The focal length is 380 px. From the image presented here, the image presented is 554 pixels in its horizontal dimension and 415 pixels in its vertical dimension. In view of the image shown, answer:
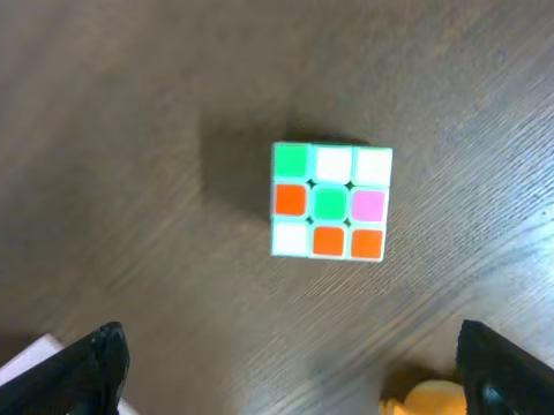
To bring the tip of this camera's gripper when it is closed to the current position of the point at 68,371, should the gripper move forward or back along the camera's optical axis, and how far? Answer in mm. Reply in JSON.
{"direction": "back", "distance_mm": 23}

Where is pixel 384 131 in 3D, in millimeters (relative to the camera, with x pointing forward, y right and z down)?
(227, 66, -46)

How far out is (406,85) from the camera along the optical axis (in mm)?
221

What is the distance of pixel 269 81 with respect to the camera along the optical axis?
8.98 inches

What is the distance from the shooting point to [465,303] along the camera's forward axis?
0.244 metres

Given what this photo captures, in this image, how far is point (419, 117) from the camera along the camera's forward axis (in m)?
0.224

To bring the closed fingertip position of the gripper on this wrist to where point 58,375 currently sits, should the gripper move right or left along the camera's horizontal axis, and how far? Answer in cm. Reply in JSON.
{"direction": "left", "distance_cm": 4.1}

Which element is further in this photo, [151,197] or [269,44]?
[151,197]

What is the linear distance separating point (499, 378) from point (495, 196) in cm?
18.3

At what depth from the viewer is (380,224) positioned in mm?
181

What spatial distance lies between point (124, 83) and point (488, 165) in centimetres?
23.2

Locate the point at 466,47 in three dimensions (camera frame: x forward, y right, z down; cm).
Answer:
(21.4, 11.0, -9.3)

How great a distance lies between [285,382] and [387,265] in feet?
0.367

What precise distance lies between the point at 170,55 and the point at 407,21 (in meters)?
0.143

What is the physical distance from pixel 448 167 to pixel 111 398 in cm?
21.3

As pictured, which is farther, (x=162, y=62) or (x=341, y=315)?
(x=341, y=315)

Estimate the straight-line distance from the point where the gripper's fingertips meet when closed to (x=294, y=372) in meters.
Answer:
0.190

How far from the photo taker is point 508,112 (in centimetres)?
21.8

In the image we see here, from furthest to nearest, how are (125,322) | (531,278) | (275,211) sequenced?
(125,322) > (531,278) > (275,211)

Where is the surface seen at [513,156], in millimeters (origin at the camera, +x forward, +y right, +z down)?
(223, 143, -31)

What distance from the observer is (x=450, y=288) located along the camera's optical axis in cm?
24.3

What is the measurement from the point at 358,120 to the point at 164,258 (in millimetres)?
157

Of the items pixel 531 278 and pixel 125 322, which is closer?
pixel 531 278

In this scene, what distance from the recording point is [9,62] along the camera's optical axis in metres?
0.240

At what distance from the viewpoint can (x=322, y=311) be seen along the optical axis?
25.5 centimetres

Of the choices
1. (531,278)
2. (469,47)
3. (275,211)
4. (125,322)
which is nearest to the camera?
(275,211)

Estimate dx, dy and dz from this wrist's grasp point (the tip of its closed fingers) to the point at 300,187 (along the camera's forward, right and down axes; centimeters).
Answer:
(8.6, 1.0, -4.4)
